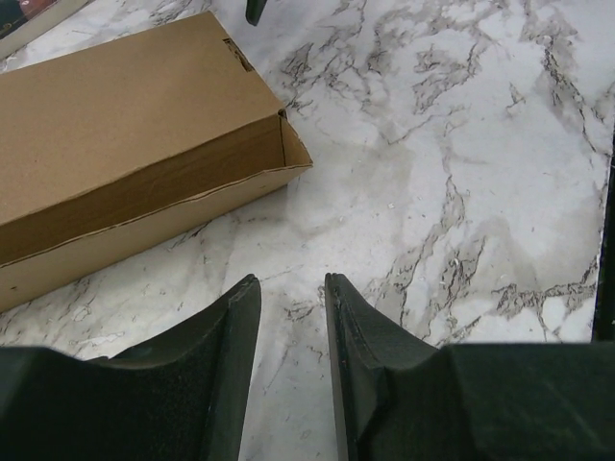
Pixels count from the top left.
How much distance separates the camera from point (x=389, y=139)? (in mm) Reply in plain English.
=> In this image, the depth of point (x=389, y=139) is roughly 226 millimetres.
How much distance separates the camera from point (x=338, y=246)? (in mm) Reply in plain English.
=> In this image, the depth of point (x=338, y=246) is roughly 190 millimetres.
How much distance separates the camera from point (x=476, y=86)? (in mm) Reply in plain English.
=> In this image, the depth of point (x=476, y=86) is roughly 250 millimetres.
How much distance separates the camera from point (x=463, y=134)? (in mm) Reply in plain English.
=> In this image, the depth of point (x=463, y=134) is roughly 228 millimetres.
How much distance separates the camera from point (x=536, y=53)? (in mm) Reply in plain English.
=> In this image, the depth of point (x=536, y=53) is roughly 267 millimetres.
